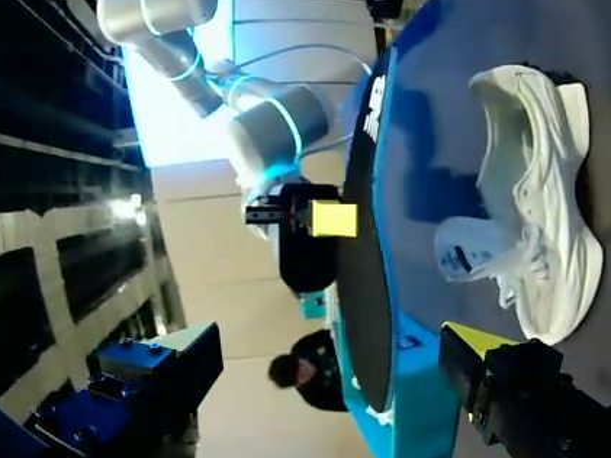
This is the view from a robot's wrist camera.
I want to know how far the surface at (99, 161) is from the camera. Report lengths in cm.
The camera is 429.8 cm from the surface at (99, 161).
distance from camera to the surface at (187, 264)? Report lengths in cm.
I'd estimate 240.3 cm.
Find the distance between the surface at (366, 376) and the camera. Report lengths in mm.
Depth: 195 mm.
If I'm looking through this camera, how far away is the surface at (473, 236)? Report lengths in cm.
The surface at (473, 236) sits about 24.7 cm away.
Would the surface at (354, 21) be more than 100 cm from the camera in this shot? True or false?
True.
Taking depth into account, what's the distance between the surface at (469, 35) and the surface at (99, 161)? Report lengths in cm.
About 553.6 cm apart.
